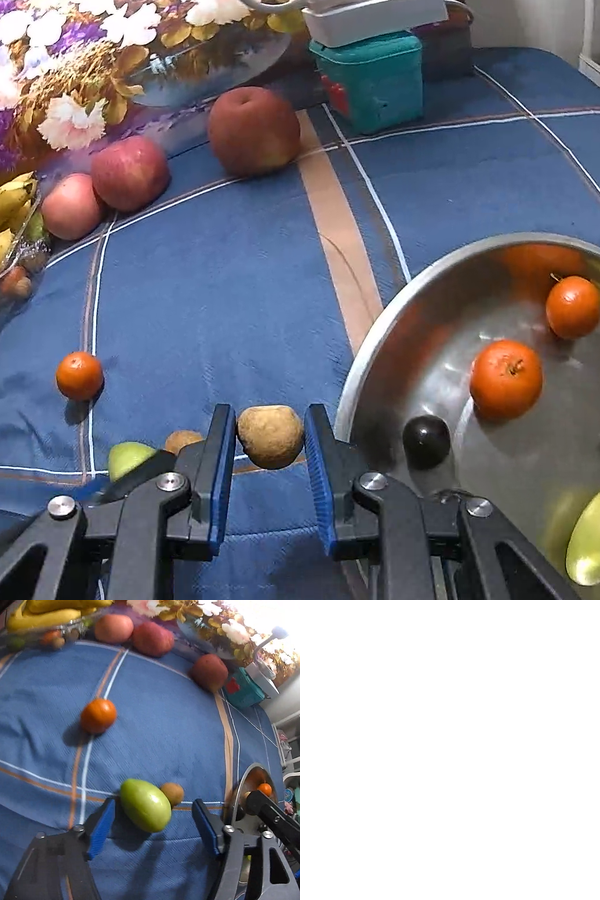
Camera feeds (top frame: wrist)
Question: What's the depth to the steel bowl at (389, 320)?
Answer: Around 171 mm.

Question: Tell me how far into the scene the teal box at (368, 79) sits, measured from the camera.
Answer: It's about 244 mm away.

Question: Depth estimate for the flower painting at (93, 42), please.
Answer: 236 mm, roughly.

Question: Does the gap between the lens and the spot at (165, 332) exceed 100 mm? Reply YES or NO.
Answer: YES

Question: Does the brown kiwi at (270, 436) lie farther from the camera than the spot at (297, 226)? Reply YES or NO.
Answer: NO

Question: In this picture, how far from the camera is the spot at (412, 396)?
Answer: The depth is 178 mm.

